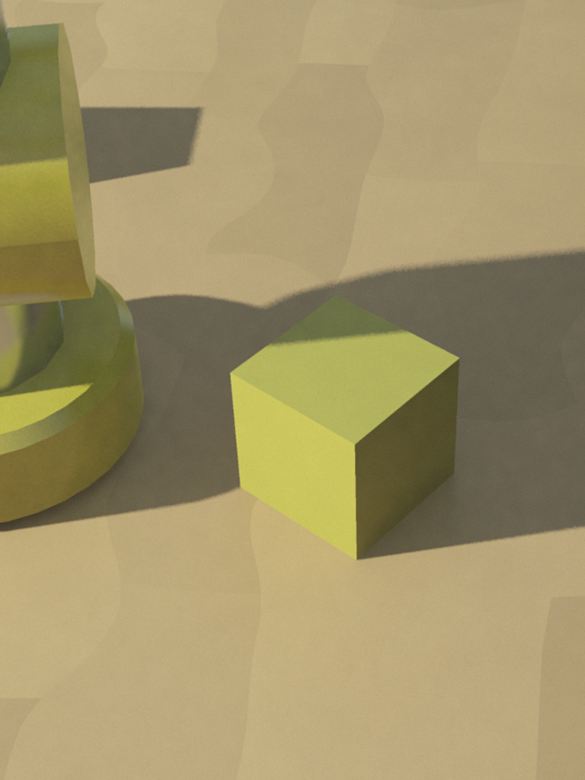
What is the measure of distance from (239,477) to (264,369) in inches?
1.90

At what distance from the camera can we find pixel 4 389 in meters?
0.439

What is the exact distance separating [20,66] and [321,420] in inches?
4.91

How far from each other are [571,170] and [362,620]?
0.242 metres

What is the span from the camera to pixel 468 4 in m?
0.686

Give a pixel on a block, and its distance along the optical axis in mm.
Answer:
(346, 423), 405 mm

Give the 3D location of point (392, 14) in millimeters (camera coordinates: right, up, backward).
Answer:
(46, 174, -682)

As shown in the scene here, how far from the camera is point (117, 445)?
0.458 m

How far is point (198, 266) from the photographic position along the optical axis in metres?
0.541

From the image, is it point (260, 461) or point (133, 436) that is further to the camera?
point (133, 436)

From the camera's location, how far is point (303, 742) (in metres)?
0.384

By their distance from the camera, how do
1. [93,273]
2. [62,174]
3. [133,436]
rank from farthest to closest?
[133,436] > [93,273] > [62,174]

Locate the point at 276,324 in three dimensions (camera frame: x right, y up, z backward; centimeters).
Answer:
(-0.5, 2.3, -51.4)

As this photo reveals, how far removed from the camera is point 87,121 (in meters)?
0.621

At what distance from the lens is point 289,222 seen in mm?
560

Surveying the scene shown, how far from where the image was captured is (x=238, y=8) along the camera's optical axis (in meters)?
0.692

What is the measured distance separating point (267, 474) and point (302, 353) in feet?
0.128

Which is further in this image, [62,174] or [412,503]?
[412,503]
